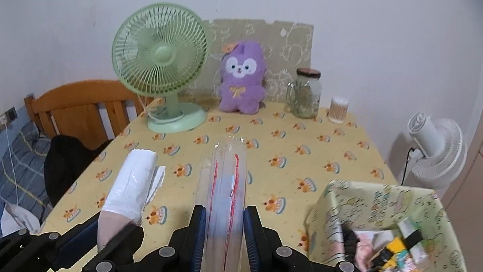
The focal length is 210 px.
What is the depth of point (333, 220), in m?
0.175
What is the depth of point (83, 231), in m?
0.100
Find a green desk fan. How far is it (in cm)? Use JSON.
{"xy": [162, 65], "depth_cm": 37.9}
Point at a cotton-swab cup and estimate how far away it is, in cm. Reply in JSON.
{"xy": [339, 106], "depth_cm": 51.9}
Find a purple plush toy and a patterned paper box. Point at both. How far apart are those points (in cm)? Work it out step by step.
Purple plush toy: at (243, 78), depth ≈ 54.6 cm
Patterned paper box: at (383, 199), depth ≈ 20.5 cm
Offset in the image plane ≈ 31.9 cm
Depth offset = 54.6 − 20.5 = 34.1 cm
Distance = √(offset in the image plane² + depth offset²) = √(31.9² + 34.1²) = 46.7 cm
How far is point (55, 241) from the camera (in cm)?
8.2
